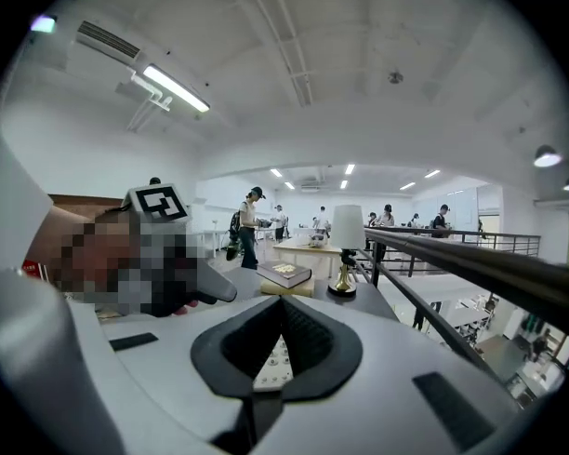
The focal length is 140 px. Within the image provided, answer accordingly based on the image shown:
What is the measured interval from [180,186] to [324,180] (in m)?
5.14

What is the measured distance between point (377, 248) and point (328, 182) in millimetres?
5228

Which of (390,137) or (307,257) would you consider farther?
(390,137)

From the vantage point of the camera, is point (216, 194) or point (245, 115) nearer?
point (245, 115)

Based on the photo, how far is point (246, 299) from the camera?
1.709 ft

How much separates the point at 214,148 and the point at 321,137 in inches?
103.89

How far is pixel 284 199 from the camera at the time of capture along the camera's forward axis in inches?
234.32

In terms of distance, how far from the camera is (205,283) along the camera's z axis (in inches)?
5.74

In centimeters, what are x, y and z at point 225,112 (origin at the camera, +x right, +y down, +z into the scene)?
(-128.0, -252.8, 238.1)

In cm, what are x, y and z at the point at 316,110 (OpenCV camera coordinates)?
(66.1, -236.0, 228.6)

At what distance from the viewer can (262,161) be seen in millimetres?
2706

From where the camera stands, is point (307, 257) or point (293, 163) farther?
point (293, 163)

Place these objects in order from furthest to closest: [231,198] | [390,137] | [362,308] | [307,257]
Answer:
[231,198] → [390,137] → [307,257] → [362,308]

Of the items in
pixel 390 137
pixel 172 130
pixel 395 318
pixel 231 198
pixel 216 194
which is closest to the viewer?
pixel 395 318

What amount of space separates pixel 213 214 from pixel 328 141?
146.40 inches

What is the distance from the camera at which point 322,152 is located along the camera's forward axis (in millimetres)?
2367

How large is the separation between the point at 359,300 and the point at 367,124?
300.4 cm

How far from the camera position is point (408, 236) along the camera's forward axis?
1.618ft

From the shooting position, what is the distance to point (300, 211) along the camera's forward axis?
19.688 feet

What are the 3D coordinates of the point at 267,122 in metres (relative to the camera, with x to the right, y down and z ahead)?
(-0.366, -2.304, 2.610)

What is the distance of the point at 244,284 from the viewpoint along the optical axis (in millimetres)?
657

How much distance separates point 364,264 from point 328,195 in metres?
3.67

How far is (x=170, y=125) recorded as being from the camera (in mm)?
2190
